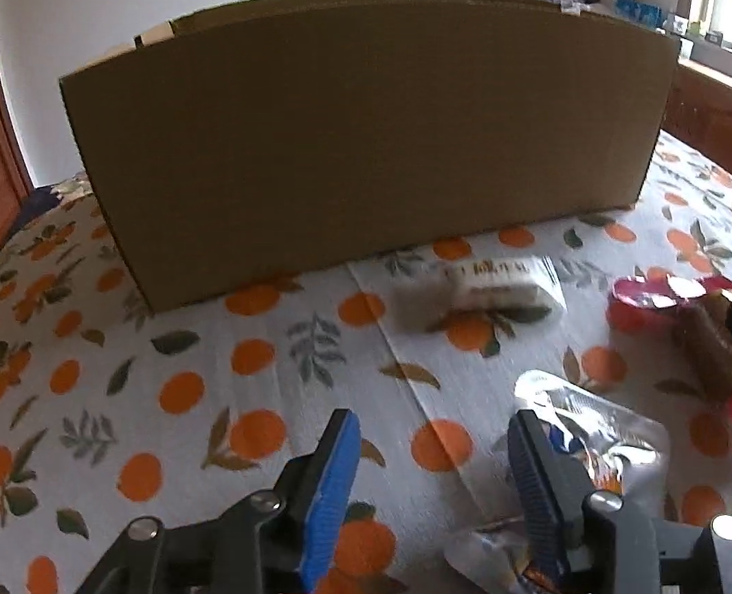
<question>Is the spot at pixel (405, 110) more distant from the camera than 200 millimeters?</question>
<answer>no</answer>
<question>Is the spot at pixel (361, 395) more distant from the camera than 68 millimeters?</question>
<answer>yes</answer>
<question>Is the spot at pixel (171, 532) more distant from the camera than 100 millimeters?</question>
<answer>no</answer>
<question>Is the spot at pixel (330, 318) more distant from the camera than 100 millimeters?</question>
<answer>yes</answer>
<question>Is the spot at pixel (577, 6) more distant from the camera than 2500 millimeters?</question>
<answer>no</answer>
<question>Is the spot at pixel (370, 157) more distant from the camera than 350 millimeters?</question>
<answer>no</answer>
